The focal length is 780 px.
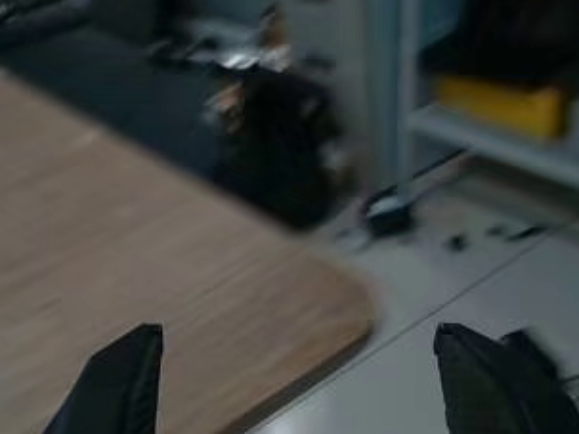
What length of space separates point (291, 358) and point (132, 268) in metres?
0.104

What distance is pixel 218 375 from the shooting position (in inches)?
11.51

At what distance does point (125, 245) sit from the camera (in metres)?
0.382

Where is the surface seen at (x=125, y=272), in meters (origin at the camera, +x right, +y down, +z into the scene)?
(-0.077, 0.026, 0.362)

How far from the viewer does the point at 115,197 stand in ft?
1.390

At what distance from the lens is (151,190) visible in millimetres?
426

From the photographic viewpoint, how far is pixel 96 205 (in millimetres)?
421

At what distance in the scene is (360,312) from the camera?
315 millimetres

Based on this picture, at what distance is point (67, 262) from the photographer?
1.244ft

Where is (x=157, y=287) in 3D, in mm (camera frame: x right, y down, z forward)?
(-59, 32, 346)

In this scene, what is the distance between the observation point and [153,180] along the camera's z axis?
1.429 feet

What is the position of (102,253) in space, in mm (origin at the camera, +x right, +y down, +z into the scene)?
(-92, 18, 379)

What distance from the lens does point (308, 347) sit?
299 mm
